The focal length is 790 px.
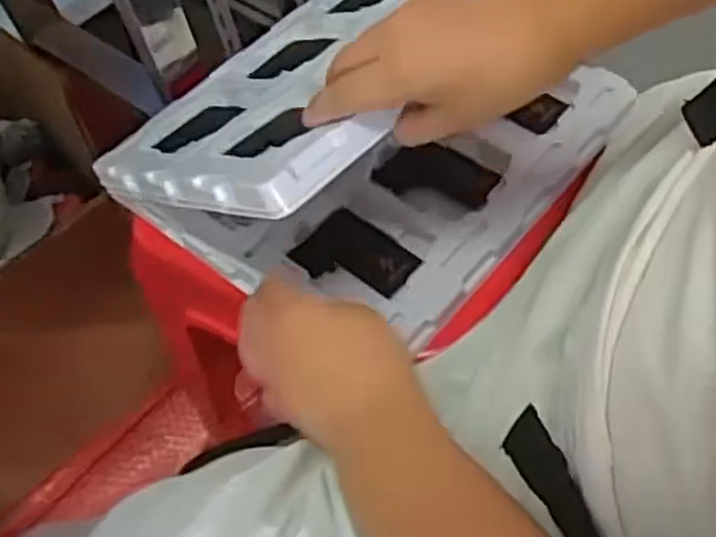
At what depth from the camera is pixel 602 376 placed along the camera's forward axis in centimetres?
31.9

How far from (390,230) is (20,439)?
1.837 ft

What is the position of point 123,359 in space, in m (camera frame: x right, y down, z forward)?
(-0.262, 0.105, 0.942)

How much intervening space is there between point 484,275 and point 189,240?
0.696ft

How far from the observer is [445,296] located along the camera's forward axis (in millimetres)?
531

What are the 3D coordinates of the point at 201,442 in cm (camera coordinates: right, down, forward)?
(-18.8, 21.6, 100.3)

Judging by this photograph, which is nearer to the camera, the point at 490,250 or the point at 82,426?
the point at 490,250

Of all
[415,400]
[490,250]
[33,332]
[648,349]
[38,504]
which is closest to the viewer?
[648,349]

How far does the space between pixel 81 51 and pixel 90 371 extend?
0.350 meters

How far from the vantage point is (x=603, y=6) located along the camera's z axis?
1.171 feet

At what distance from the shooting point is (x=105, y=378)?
0.946 meters

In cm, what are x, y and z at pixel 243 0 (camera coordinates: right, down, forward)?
(-18.0, -43.8, 134.4)

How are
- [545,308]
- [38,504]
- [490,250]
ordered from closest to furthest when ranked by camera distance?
[545,308] → [490,250] → [38,504]

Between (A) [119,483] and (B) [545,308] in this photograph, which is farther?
(A) [119,483]

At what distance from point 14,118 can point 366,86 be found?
705 mm

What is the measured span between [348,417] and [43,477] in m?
0.730

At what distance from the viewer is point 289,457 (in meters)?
0.394

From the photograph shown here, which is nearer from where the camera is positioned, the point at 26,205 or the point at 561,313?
the point at 561,313

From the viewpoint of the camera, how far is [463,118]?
41.6 centimetres

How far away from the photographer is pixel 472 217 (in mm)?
558

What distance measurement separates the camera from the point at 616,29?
1.193 ft

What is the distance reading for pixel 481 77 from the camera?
1.274ft

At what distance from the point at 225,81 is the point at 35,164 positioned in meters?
0.414
